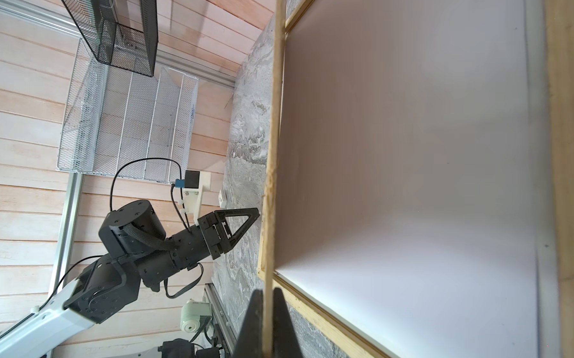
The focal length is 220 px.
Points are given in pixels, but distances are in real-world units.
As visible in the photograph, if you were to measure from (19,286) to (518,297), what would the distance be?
987 mm

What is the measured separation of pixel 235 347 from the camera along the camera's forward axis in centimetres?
6.2

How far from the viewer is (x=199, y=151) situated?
0.771 m

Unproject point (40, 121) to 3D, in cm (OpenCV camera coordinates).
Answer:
(-70.6, -15.5, 54.4)

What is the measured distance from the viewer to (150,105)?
60.4 centimetres

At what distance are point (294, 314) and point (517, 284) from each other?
238 mm

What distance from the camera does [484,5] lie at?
159 mm

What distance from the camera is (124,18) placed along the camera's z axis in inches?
21.04

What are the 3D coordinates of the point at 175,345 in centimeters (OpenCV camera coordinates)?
(-24.7, 34.4, 45.1)

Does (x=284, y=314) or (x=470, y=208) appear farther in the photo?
(x=470, y=208)

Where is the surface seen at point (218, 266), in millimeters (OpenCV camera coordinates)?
(-217, 257, 656)

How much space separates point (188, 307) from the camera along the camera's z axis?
24.78 inches

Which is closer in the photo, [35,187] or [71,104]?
[71,104]

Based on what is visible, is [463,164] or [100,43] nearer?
[463,164]

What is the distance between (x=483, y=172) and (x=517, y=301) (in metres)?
0.069

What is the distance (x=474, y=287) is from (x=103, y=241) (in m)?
0.391

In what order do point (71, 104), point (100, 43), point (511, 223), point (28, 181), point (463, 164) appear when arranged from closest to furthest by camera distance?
point (511, 223) → point (463, 164) → point (100, 43) → point (71, 104) → point (28, 181)

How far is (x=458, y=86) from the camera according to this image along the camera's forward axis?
165mm

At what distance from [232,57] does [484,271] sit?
0.755 m

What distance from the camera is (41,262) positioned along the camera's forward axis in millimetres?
548

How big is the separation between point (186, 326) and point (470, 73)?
29.90 inches

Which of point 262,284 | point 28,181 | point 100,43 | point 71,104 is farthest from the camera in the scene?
point 28,181

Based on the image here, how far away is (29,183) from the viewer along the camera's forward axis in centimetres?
53.4
